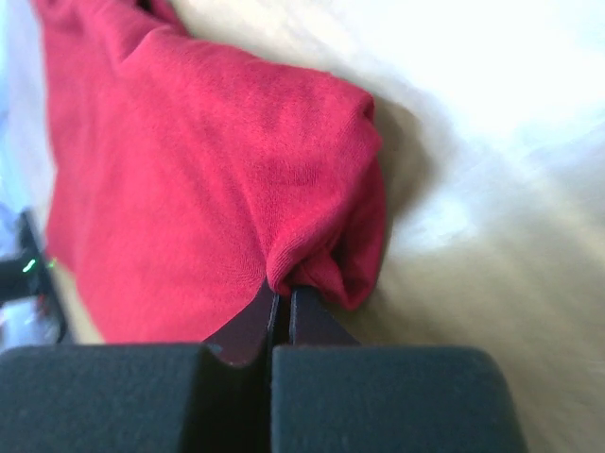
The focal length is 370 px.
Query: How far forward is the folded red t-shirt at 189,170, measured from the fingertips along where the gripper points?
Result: It's 5 centimeters.
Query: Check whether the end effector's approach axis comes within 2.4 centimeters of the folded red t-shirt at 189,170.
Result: no
